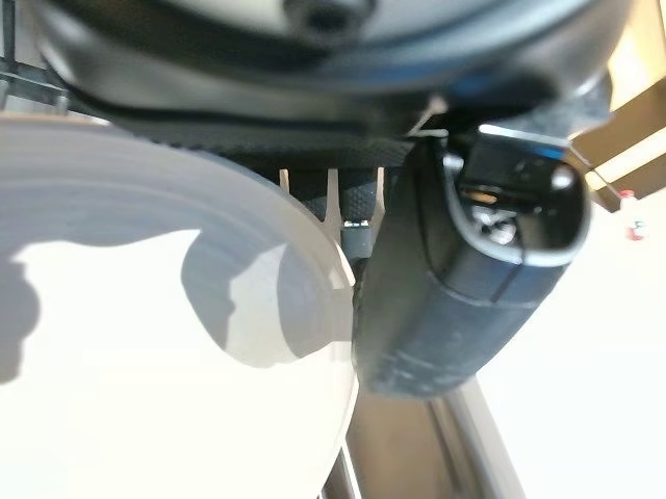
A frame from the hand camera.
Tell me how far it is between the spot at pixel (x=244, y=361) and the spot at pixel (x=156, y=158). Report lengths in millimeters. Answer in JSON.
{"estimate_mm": 85}

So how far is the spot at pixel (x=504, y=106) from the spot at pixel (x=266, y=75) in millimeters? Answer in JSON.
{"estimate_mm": 35}

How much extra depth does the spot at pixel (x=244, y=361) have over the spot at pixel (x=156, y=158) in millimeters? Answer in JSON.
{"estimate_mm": 36}

